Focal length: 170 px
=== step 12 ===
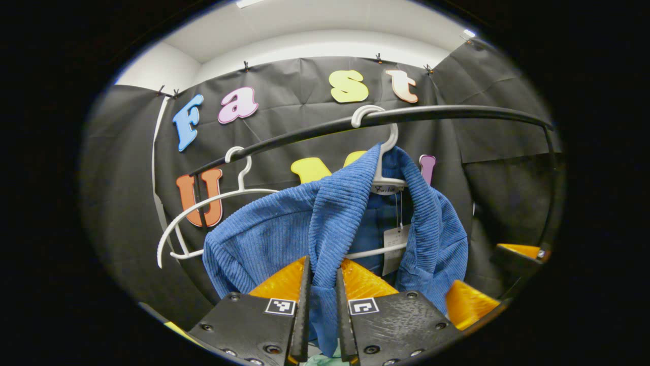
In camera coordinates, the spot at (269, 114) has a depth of 0.610 metres.
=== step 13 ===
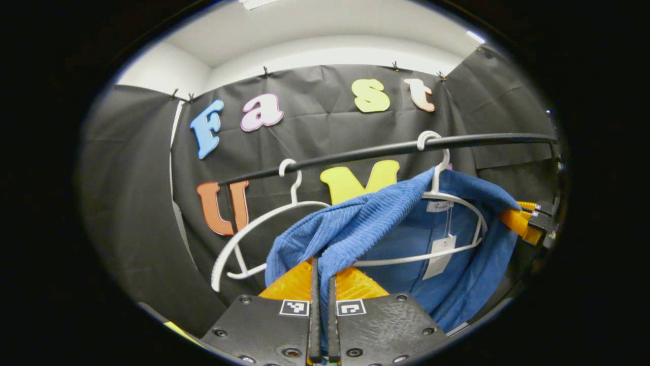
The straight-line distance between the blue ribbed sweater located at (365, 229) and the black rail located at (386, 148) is 0.128 metres.
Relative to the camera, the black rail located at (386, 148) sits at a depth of 0.197 metres.
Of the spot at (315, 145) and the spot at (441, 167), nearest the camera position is the spot at (441, 167).
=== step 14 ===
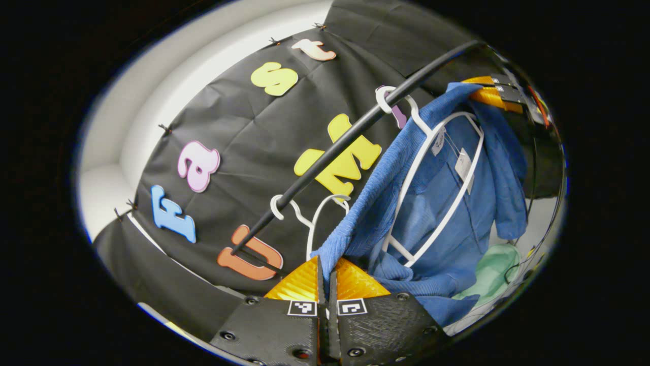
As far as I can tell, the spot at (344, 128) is 0.642 metres from the camera.
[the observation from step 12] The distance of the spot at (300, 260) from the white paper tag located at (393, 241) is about 0.113 metres.
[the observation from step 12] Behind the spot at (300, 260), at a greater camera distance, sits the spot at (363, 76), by 0.469 metres.
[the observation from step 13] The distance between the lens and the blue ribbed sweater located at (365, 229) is 0.125 metres.
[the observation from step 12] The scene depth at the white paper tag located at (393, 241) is 0.172 metres.
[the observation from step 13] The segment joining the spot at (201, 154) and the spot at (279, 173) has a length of 0.615 metres.
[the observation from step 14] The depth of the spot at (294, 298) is 0.065 metres.
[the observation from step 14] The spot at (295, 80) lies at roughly 0.558 metres from the camera.
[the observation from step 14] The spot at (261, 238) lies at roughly 0.616 metres from the camera.
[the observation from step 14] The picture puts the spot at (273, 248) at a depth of 0.634 metres.
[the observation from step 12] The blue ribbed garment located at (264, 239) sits 0.133 metres from the camera.
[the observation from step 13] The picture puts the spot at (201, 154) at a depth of 0.602 metres.
